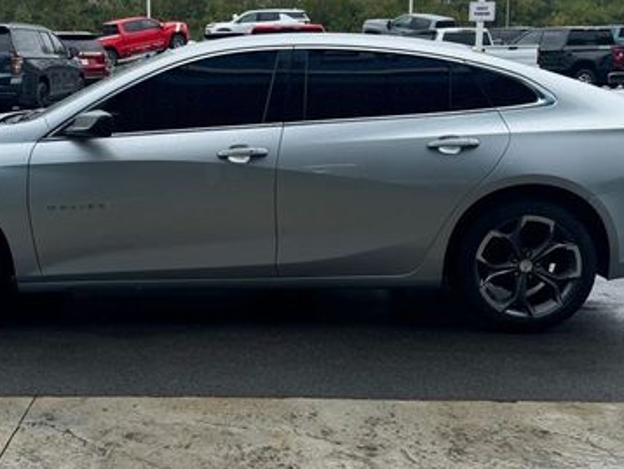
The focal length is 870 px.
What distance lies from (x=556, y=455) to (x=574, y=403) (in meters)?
0.57

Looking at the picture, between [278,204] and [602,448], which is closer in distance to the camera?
[602,448]

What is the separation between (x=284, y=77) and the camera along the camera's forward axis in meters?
4.74

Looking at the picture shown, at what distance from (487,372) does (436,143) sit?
47.0 inches

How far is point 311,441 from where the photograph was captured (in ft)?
11.8

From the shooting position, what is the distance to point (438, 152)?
4.68 meters

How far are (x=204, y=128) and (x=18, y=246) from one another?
3.91 feet

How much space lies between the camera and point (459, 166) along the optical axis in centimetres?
467

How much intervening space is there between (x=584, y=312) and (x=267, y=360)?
2.09 meters

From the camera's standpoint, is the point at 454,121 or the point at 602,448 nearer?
the point at 602,448

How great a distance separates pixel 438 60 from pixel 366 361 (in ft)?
5.62

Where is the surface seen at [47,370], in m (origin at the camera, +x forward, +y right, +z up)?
(4.25, -1.30, -0.67)

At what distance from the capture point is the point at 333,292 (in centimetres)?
569

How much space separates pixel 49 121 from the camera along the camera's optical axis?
464 cm

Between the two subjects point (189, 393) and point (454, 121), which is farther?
point (454, 121)

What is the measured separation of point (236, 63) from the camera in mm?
4737

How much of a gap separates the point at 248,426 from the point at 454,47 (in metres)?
2.56

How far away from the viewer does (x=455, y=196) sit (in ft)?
15.4

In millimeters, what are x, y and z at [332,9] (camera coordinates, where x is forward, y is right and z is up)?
(59132, 1404, 15463)

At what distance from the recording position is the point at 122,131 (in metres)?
4.64

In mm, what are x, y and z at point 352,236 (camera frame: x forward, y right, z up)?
(4723, 217, -7)
